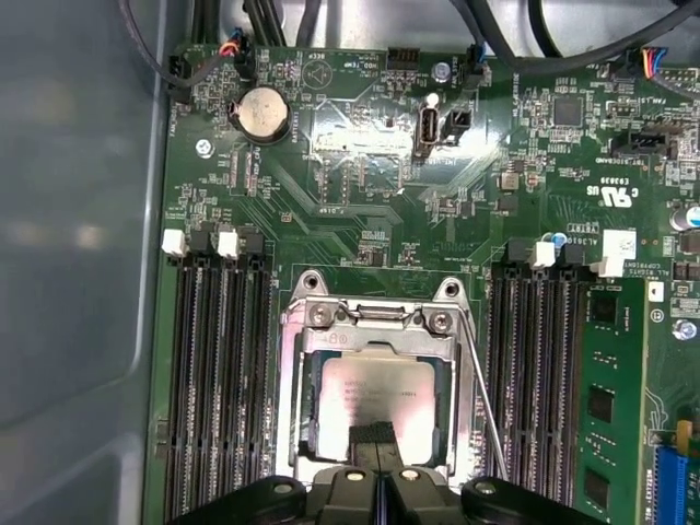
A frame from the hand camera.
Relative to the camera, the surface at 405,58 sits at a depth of 6.8 inches.
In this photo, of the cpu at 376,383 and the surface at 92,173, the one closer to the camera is the surface at 92,173.
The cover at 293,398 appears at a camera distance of 6.7 inches.
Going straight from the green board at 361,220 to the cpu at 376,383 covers 2.5 inches.
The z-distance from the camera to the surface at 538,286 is 6.5 inches.
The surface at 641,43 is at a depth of 6.4 inches.
